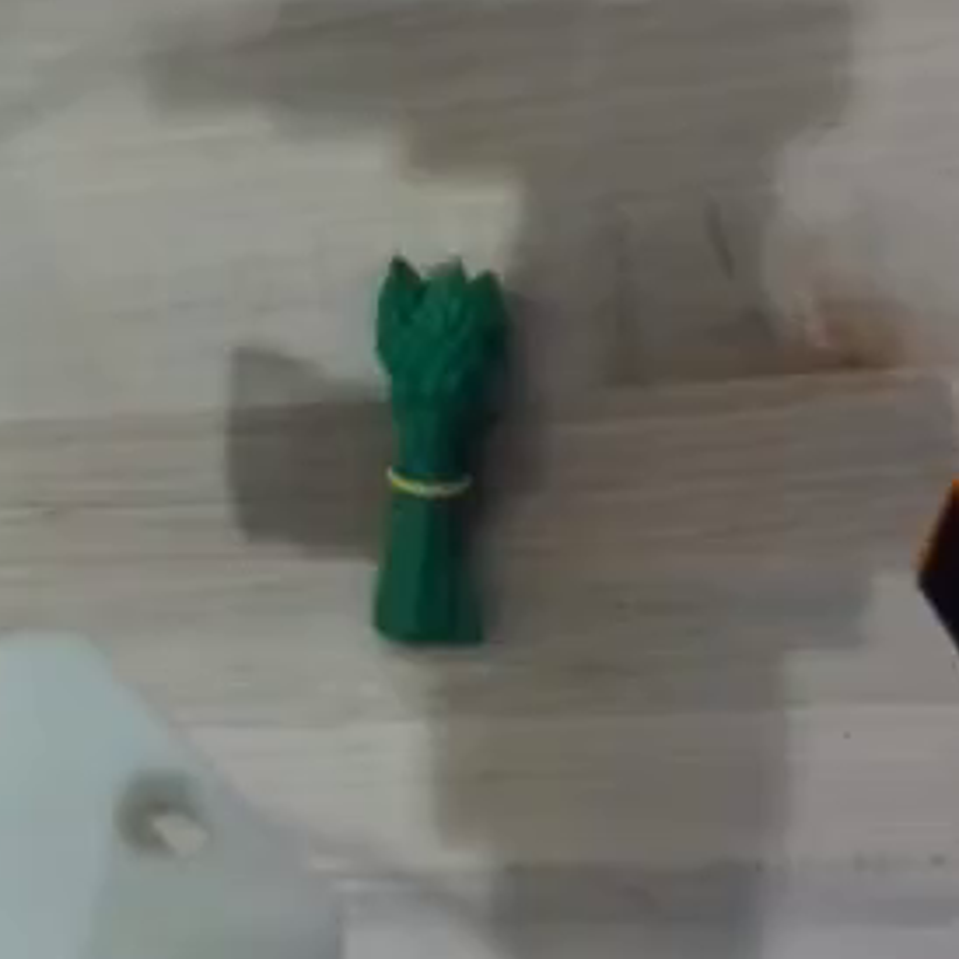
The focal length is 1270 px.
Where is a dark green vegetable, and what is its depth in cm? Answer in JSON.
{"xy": [435, 453], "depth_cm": 32.6}
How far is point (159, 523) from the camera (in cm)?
35.4
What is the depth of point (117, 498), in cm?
35.4
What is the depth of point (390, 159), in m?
0.338
